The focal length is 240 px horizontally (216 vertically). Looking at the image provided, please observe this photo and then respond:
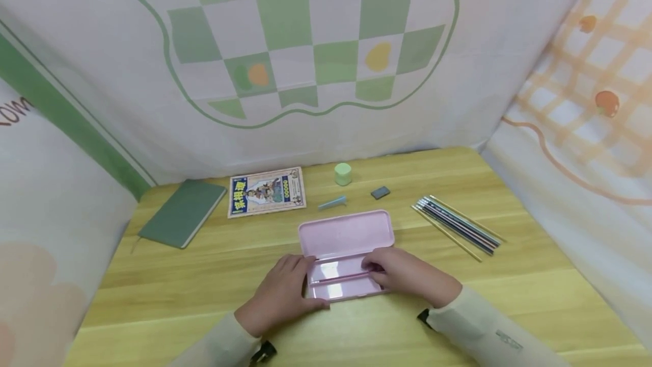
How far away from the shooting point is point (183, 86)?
479 millimetres

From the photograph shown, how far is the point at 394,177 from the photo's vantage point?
0.675 metres

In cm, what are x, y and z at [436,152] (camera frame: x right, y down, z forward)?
(36.8, -10.3, 73.1)

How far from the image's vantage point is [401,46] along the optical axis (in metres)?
0.465

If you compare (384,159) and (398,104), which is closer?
(398,104)

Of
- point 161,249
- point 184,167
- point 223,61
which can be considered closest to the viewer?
point 223,61

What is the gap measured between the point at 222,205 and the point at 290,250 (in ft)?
0.819

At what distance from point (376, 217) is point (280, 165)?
13.30 inches

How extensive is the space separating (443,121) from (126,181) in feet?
2.857

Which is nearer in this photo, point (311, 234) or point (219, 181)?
point (311, 234)

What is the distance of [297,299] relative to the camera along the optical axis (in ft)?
1.391

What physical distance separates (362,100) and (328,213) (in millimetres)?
311

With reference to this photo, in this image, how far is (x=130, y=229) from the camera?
636 millimetres

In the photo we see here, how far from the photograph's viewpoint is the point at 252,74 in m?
0.478

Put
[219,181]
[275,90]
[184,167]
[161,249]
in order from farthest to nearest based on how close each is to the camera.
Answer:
[219,181] > [184,167] > [161,249] > [275,90]

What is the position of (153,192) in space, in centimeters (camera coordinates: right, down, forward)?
(-47.7, 2.9, 72.5)

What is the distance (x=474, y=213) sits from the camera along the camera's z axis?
579 mm

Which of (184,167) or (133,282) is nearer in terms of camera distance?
(133,282)

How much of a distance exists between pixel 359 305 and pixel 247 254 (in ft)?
0.872

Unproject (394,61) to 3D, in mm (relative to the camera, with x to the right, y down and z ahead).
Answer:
(160, -271, 487)

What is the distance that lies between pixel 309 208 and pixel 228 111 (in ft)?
1.056

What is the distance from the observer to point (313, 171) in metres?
0.729

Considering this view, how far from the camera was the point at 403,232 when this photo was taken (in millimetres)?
565
